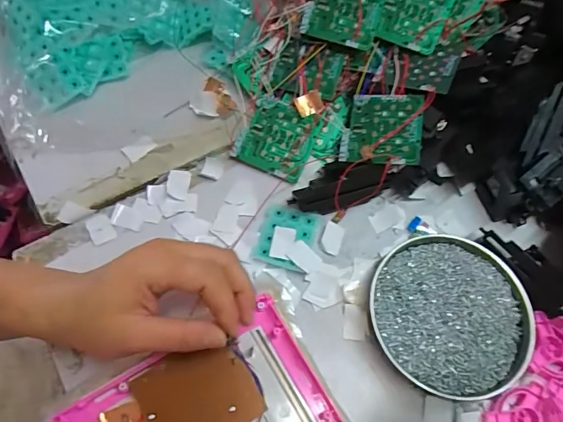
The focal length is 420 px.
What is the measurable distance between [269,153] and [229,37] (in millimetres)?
141

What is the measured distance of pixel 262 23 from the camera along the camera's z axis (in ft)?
1.499

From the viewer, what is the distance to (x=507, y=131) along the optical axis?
1.208 ft

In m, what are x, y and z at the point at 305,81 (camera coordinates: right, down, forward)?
(0.026, -0.133, 0.427)

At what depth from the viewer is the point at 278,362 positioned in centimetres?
31.7

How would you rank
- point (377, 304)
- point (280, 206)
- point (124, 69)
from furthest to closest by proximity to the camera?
1. point (124, 69)
2. point (280, 206)
3. point (377, 304)

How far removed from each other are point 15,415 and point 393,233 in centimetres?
36.9

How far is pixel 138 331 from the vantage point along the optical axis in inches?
10.35

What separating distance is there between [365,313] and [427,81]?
22.9 cm

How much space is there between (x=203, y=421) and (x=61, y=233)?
217mm

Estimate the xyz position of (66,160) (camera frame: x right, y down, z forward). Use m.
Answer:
(-0.210, -0.049, 0.419)

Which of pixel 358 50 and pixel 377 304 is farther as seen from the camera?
pixel 358 50

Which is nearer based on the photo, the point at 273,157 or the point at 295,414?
the point at 295,414

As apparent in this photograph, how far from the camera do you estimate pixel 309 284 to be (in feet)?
1.222

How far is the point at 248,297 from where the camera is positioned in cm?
28.9

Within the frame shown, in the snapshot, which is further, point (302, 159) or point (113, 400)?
point (302, 159)

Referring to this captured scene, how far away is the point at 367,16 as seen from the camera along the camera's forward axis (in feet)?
1.364

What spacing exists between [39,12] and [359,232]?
0.376 m

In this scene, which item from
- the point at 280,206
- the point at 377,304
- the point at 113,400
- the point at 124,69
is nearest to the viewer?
the point at 113,400

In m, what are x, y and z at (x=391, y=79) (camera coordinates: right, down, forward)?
(0.110, -0.132, 0.408)

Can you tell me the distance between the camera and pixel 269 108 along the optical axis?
1.400 ft

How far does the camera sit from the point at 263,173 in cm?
42.3

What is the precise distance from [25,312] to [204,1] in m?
0.351
